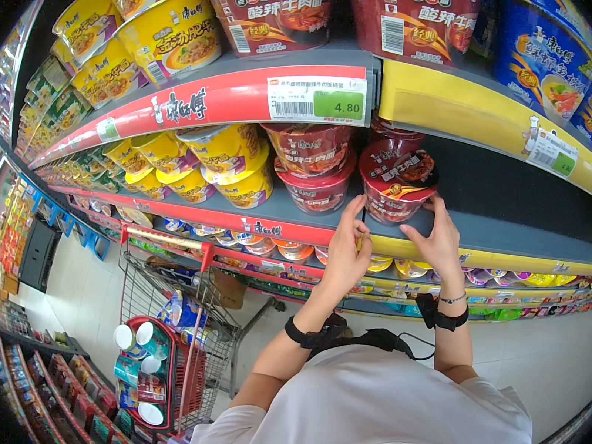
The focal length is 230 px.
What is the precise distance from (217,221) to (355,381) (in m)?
0.410

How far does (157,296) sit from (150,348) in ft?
1.099

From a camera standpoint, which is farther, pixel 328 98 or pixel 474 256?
pixel 474 256

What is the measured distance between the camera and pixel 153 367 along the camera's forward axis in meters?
0.584

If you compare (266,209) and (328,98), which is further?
(266,209)

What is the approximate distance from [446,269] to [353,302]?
86.7cm

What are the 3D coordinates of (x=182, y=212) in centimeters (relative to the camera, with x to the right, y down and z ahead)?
(-28.1, -2.2, 51.3)

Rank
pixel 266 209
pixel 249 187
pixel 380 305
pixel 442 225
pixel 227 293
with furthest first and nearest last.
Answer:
pixel 380 305, pixel 227 293, pixel 266 209, pixel 249 187, pixel 442 225

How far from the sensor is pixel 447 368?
27.8 cm

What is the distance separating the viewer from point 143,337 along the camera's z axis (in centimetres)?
59.9

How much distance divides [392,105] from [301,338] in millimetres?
337

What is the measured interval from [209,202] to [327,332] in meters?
0.366

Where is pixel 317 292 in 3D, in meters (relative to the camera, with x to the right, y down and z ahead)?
(0.032, 0.109, 0.342)

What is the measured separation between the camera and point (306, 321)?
0.330m

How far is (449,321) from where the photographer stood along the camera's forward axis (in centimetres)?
28.7

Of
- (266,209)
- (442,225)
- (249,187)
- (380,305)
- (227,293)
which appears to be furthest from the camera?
(380,305)

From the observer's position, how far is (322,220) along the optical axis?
16.58 inches

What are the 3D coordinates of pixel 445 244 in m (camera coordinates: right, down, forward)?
(0.233, 0.036, 0.300)

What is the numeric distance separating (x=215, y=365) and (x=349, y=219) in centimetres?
95.7

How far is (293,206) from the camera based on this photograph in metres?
0.449

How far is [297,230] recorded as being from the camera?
16.98 inches

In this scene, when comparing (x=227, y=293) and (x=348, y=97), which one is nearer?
(x=348, y=97)

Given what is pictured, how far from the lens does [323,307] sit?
325 mm
